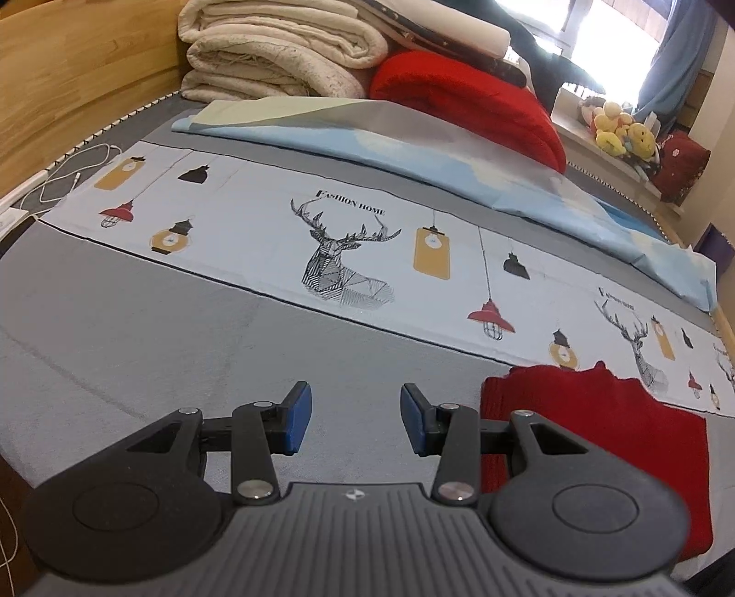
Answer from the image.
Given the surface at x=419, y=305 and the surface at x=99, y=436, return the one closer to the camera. surface at x=99, y=436
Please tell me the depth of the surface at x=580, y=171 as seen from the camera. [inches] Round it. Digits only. 46
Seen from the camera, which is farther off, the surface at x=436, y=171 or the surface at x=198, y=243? surface at x=436, y=171
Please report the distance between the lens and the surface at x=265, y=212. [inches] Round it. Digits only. 21
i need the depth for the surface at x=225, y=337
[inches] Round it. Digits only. 14
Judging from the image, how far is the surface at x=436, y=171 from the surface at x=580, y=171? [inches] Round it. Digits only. 37
